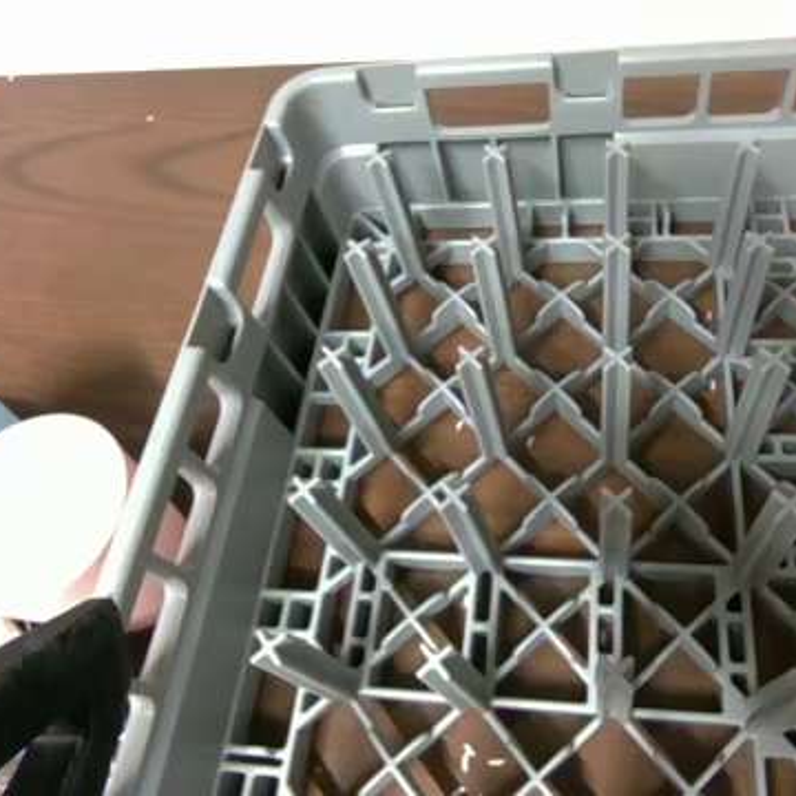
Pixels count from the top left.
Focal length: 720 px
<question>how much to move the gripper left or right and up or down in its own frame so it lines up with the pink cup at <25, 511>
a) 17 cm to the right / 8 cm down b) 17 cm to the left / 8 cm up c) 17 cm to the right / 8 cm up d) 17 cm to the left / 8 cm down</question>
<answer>d) 17 cm to the left / 8 cm down</answer>
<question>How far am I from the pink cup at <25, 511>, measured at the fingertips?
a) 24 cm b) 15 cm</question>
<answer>a) 24 cm</answer>
